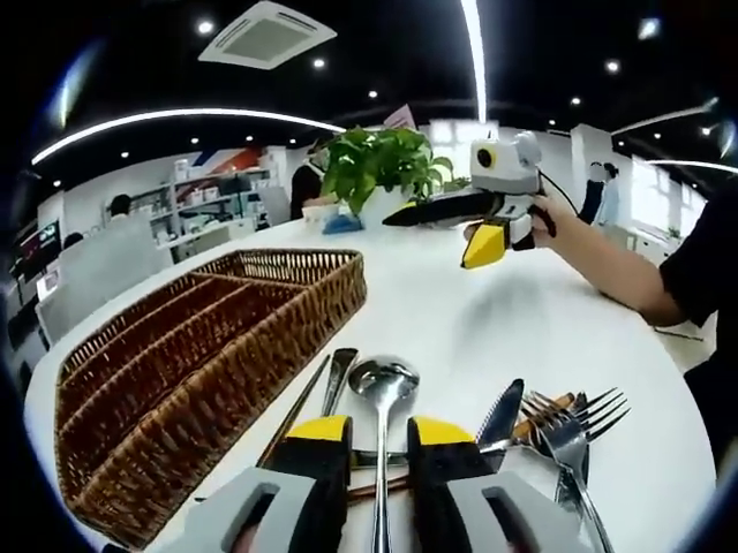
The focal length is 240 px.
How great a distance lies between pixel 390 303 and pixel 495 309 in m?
0.114

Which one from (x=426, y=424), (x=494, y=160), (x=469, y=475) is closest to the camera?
(x=469, y=475)

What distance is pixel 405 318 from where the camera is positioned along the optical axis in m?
0.234

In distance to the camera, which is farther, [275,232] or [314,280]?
[275,232]

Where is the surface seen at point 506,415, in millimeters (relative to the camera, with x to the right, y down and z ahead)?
(70, 65, 112)

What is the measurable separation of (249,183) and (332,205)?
338.7 centimetres

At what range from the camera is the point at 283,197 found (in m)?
1.591

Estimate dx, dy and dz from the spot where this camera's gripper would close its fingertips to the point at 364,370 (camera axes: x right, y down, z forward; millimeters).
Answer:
(-7, -10, 7)

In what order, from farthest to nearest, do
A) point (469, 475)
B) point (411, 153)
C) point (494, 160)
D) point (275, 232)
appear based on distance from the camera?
point (275, 232), point (411, 153), point (494, 160), point (469, 475)

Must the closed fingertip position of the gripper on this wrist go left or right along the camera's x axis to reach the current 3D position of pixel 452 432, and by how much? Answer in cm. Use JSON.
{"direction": "right", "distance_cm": 3.1}

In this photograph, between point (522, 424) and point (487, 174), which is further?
point (487, 174)

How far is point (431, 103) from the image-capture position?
3193mm

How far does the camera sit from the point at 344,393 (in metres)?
0.152

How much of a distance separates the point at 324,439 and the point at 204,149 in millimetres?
5505

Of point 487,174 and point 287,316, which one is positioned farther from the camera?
point 487,174

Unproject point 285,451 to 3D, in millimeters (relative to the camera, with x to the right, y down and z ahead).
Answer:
(-34, 54, 69)

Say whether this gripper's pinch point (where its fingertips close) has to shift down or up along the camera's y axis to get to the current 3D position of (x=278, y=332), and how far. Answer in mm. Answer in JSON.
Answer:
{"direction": "up", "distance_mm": 28}

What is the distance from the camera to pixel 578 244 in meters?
0.226

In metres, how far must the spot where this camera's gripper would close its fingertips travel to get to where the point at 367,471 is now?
0.044

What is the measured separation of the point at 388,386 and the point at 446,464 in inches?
2.28

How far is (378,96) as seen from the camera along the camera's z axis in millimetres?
3033

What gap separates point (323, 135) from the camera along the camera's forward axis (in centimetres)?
444.4

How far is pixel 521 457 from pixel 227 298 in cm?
25.1

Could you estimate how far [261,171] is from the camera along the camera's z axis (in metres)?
4.265

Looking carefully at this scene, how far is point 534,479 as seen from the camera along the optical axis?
0.079m

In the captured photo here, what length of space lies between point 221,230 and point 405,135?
254.0 cm

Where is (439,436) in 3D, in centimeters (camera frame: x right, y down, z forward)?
(2.3, 5.5, 8.5)
